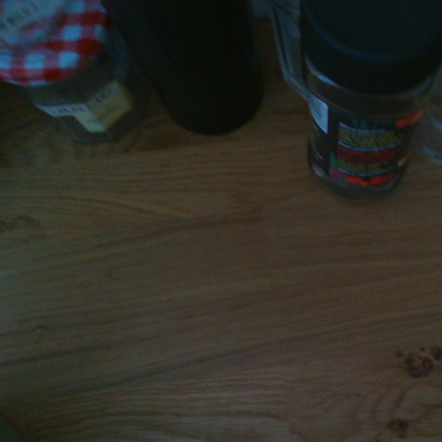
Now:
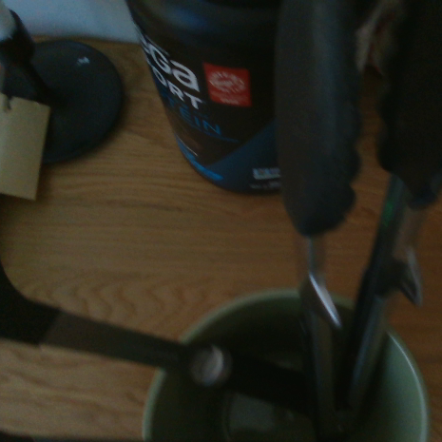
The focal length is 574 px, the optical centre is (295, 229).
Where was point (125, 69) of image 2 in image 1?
out of view
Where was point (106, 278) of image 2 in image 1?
out of view
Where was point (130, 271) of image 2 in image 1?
out of view
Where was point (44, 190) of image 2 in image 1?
out of view
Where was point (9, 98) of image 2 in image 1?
out of view
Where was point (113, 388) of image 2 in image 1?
out of view
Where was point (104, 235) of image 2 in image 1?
out of view
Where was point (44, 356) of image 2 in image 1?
out of view
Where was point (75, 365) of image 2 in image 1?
out of view
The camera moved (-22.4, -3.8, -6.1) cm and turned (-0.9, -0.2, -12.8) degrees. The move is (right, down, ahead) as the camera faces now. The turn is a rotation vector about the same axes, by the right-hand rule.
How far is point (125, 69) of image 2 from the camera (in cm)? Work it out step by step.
Match in image 1: out of view, so can't triangulate
Estimated depth ≈ 45.6 cm
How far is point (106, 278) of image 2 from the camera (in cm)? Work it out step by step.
Match in image 1: out of view, so can't triangulate
Estimated depth ≈ 40.9 cm
